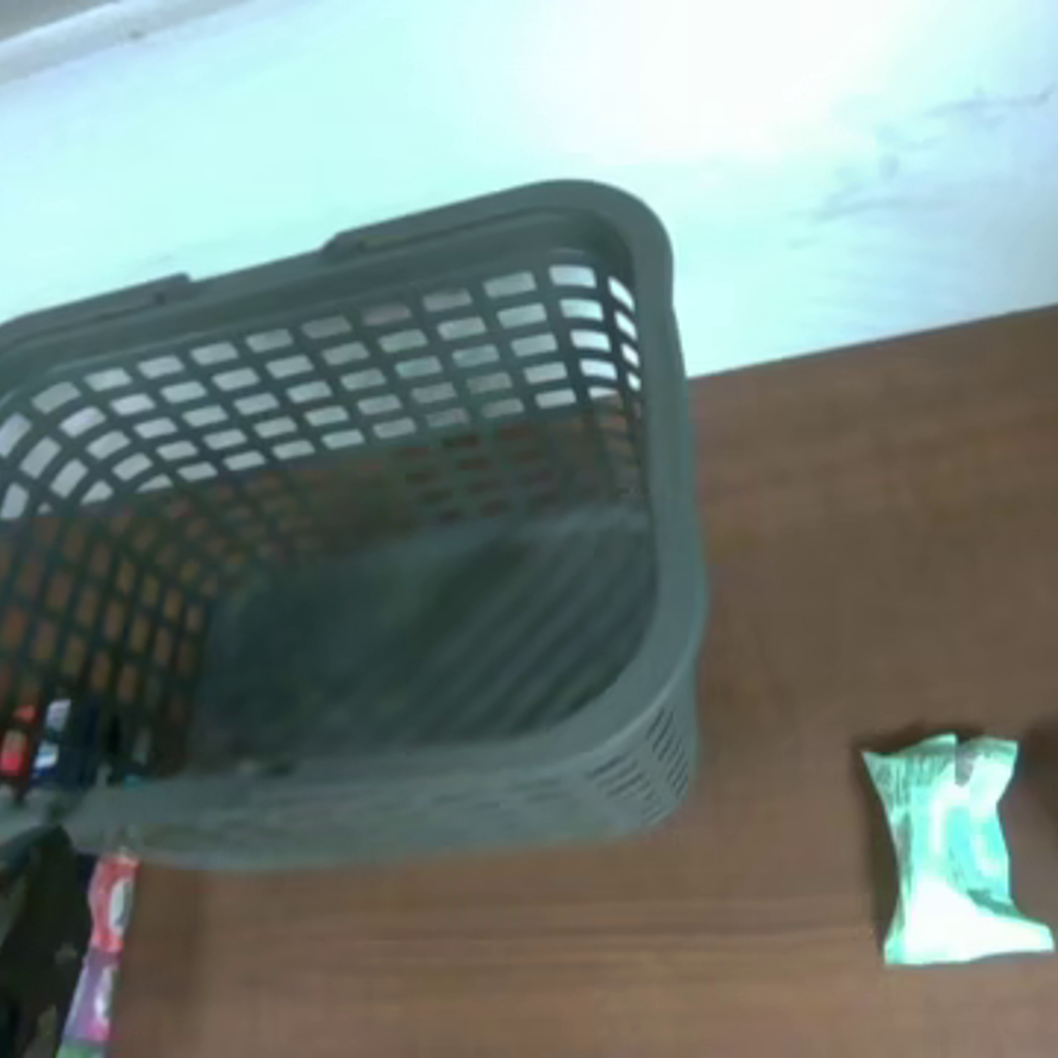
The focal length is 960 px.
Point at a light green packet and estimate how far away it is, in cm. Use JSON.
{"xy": [941, 780], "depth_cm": 51.6}
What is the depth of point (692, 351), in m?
0.732
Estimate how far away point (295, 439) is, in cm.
62.8
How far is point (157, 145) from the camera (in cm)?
55.8
